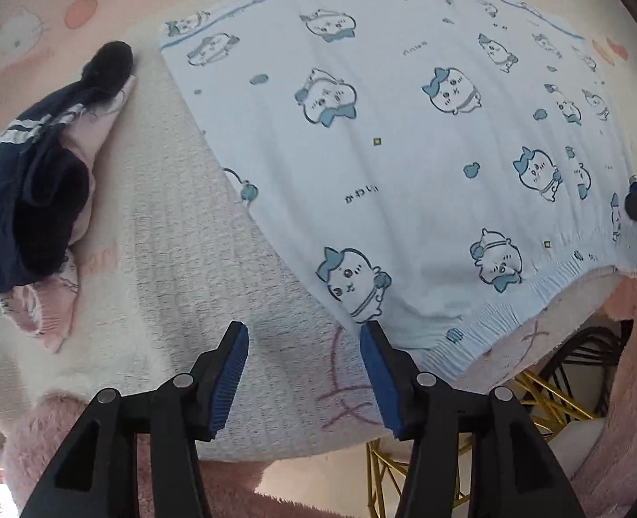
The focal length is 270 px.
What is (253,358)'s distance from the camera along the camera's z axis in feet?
0.394

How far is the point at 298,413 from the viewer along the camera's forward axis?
0.117 meters

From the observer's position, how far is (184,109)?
0.457 feet

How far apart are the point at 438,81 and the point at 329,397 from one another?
0.612ft

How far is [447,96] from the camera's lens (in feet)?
0.419

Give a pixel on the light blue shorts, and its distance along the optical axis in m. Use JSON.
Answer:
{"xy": [397, 141], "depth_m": 0.126}

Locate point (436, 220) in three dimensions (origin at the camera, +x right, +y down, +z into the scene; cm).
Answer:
(5.6, -1.8, 12.0)

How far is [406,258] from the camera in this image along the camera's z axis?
0.393ft

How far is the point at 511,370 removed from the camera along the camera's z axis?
115mm

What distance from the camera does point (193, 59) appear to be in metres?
0.144

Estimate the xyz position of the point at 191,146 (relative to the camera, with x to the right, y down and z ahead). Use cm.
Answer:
(-7.2, -6.5, 13.5)

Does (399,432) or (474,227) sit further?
(474,227)

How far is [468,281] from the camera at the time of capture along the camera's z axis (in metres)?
0.116

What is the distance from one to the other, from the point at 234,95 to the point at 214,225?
3.23 inches

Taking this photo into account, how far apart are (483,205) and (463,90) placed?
7.8 cm

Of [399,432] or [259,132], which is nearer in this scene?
[399,432]

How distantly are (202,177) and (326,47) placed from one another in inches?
4.52
